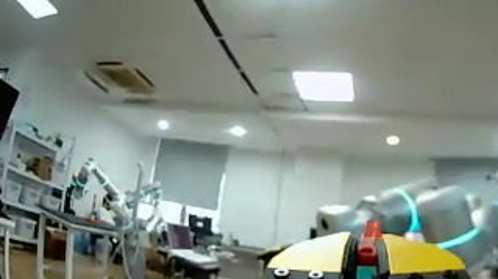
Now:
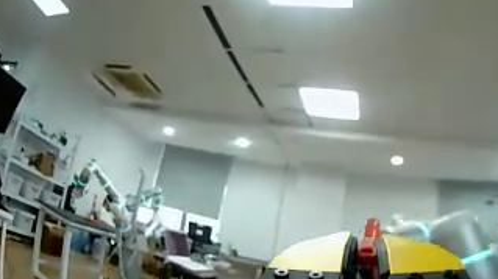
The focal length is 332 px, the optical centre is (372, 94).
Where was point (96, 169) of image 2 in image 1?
[93, 168]
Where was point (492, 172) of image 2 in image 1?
[488, 148]
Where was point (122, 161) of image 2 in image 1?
[119, 158]
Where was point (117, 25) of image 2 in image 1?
[107, 21]
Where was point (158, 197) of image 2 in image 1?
[157, 191]
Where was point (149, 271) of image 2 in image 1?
[152, 268]
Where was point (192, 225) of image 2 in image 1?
[192, 217]
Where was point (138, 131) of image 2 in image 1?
[132, 127]
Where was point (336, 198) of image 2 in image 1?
[333, 181]
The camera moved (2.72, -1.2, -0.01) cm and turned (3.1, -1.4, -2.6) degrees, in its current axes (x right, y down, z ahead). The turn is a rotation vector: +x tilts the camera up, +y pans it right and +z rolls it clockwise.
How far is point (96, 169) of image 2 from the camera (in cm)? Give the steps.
Match in image 1: (93, 168)
Lens distortion: too large to triangulate
Estimated depth ≈ 193.1 cm
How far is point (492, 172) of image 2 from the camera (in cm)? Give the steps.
Match in image 1: (488, 148)
Lens distortion: too large to triangulate
Estimated depth ≈ 504.5 cm
